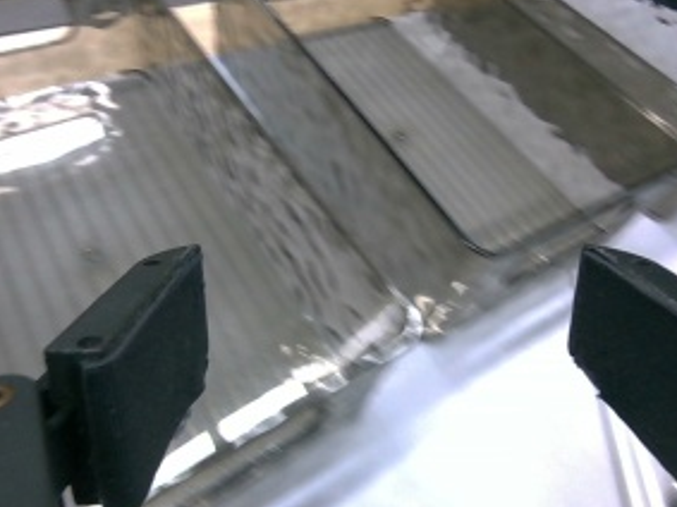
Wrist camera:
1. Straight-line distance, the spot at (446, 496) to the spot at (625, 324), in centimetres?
15.8 cm
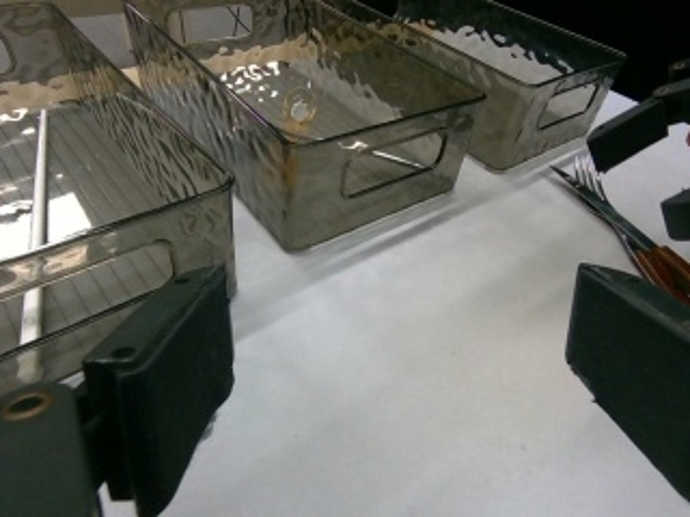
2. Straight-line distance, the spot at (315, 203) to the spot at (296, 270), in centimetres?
4.2 cm
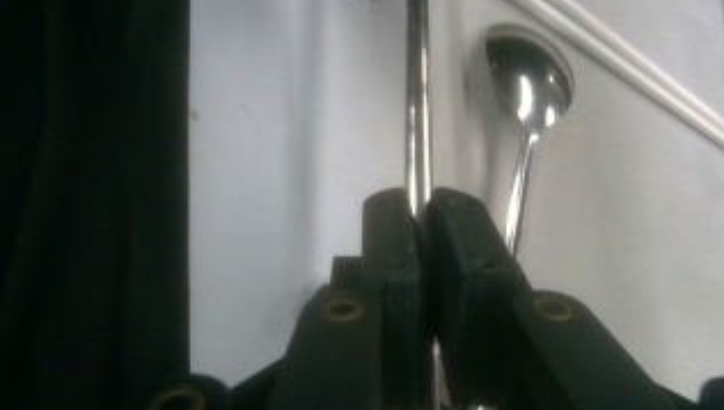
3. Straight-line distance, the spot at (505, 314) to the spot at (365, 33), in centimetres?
13.8 cm
